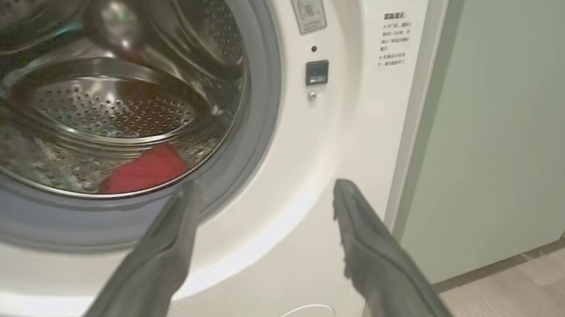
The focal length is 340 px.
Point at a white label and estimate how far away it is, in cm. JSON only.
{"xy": [395, 45], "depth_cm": 30.5}
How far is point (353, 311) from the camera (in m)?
0.548
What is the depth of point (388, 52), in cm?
30.6
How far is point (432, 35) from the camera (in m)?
0.326
